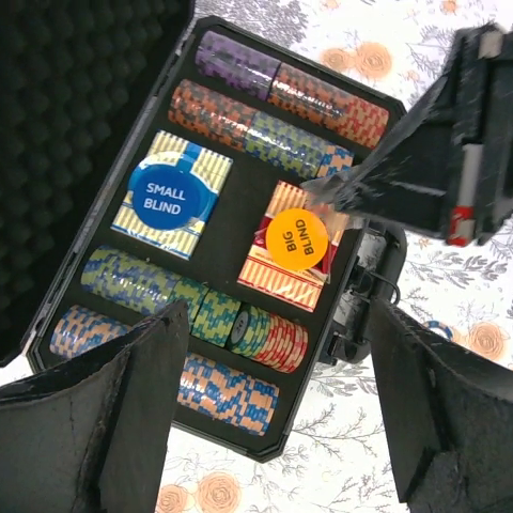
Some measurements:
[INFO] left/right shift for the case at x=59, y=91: 14.7 centimeters left
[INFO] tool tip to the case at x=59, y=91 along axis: 18.3 centimeters
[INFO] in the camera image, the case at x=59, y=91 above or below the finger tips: above
